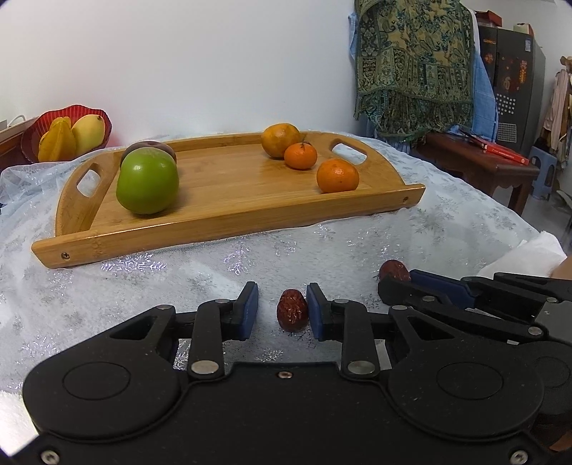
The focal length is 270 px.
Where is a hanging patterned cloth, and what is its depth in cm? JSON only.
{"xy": [411, 61], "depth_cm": 65.0}
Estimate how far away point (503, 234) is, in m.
0.259
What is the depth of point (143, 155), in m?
0.192
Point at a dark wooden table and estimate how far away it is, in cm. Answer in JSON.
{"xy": [476, 161], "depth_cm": 54.9}
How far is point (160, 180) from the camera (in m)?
0.197
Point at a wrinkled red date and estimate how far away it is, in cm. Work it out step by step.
Pixel: (292, 310)
Edge pixels: (291, 288), (293, 332)
Span in pixels = √((293 - 291)² + (332 - 288)²) = 44 px
Actual span ≈ 2.5 cm
Depth = focal length · actual span / span in pixels = 270 · 2.5 / 44 = 15.3 cm
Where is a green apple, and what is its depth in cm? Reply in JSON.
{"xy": [147, 181], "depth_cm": 19.1}
